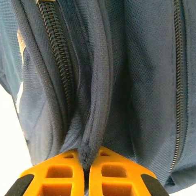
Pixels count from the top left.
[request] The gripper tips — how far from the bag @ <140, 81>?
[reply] 53 mm
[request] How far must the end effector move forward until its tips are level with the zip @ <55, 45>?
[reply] 12 mm
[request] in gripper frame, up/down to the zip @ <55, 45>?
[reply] up by 60 mm
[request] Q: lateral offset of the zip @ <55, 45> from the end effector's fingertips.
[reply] left by 16 mm
